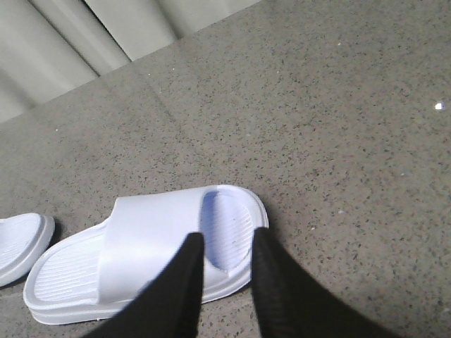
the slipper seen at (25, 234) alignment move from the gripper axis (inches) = left: 8.7 / down: 5.5
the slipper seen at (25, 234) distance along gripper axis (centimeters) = 23.6
